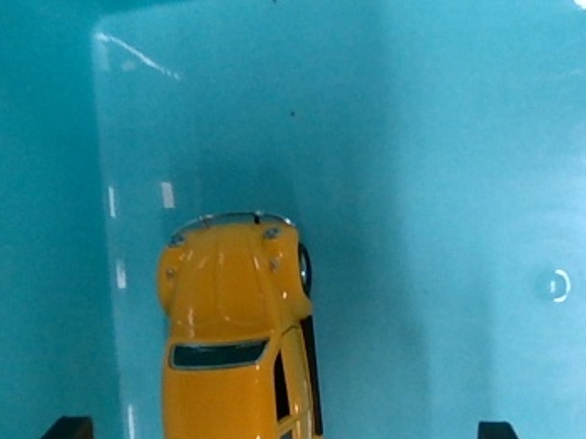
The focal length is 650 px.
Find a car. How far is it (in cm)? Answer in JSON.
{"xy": [243, 416], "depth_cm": 17.0}
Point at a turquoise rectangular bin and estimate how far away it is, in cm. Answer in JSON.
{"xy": [514, 34], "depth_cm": 20.4}
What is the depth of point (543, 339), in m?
0.202
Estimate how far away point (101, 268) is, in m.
0.218
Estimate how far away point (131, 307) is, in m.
0.220
